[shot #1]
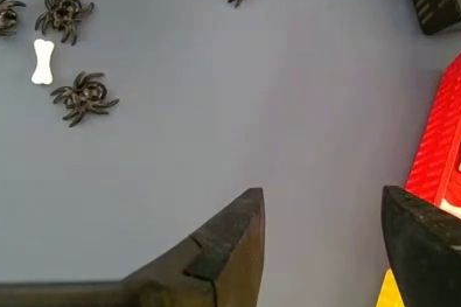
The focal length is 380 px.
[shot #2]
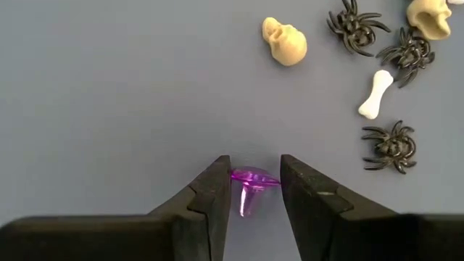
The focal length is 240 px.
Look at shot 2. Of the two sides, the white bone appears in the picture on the right.
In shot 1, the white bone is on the left.
